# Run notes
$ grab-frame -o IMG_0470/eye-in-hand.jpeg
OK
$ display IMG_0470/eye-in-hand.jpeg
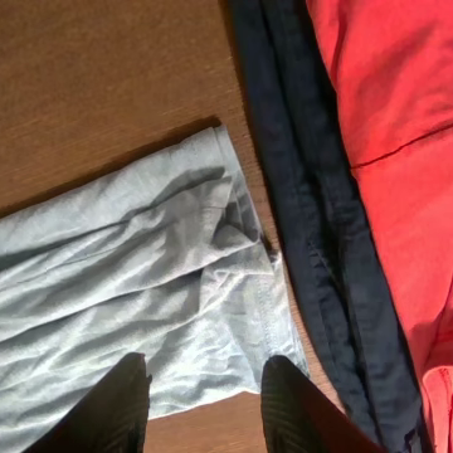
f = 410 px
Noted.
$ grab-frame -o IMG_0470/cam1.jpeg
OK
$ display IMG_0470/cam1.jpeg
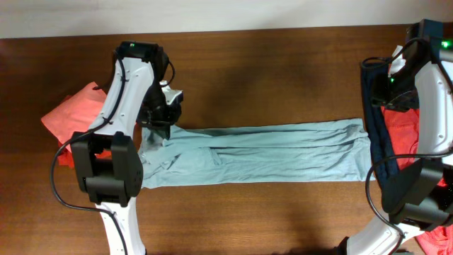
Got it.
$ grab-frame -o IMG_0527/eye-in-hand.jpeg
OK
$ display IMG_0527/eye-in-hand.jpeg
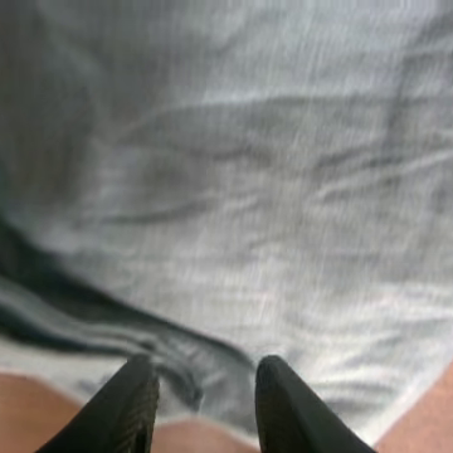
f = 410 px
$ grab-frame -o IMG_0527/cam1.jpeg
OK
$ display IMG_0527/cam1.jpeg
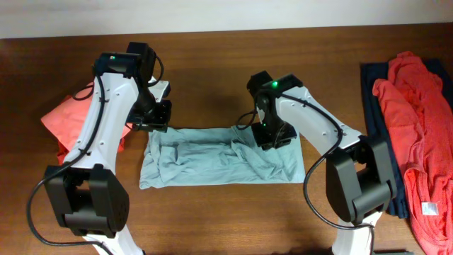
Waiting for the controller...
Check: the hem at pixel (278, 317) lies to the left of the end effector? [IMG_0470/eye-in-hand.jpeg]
no
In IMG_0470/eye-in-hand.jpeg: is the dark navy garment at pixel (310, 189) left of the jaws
no
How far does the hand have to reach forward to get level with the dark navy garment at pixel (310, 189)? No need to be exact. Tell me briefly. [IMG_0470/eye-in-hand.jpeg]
Close to 167 millimetres.
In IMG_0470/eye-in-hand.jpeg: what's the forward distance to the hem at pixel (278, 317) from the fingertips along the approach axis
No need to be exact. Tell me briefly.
159 millimetres.
